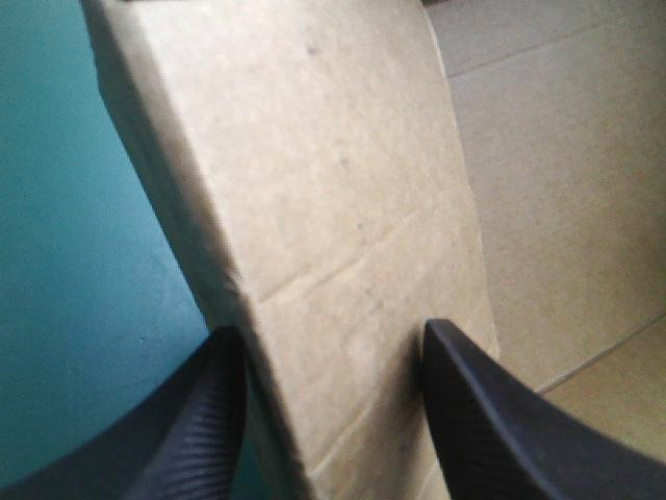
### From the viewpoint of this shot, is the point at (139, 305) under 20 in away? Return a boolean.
True

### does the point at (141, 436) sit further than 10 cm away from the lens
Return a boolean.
False

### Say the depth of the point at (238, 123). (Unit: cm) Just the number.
9.0

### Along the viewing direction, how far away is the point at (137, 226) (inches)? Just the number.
12.8

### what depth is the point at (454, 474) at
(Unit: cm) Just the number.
9.8

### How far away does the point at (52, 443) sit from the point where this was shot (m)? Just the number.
0.267

